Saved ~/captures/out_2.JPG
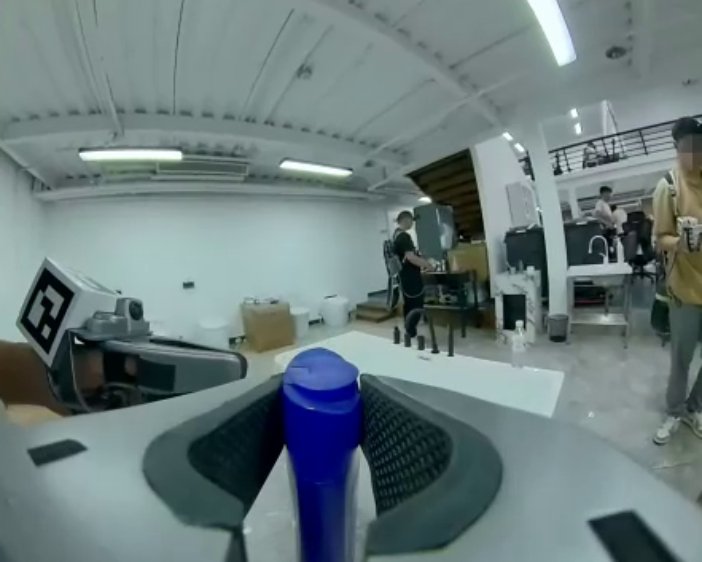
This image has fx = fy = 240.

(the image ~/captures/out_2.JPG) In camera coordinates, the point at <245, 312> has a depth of 11.8 ft.
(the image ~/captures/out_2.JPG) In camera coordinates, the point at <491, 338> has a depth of 9.4 ft.
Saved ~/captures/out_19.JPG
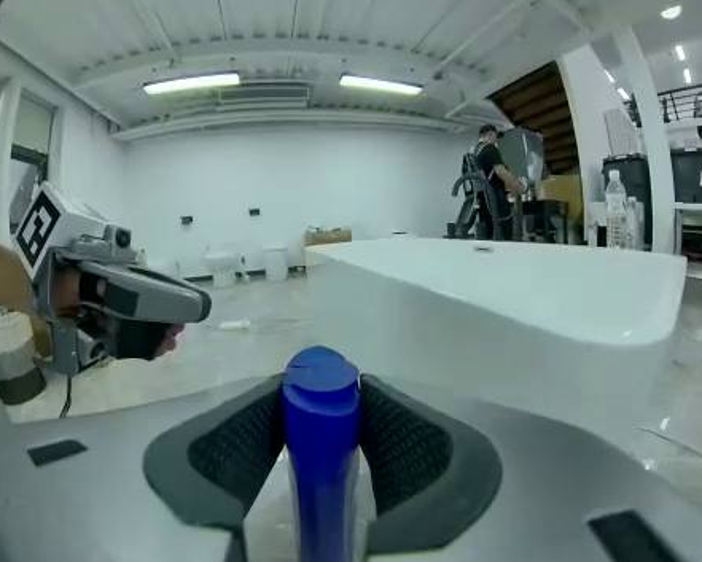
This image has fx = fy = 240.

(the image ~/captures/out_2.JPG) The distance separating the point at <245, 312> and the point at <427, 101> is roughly 12.7 ft.
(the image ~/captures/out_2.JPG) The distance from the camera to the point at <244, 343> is 12.2 ft.
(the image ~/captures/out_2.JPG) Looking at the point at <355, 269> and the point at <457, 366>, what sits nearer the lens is the point at <457, 366>.
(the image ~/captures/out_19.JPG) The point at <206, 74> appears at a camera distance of 6.2 ft.
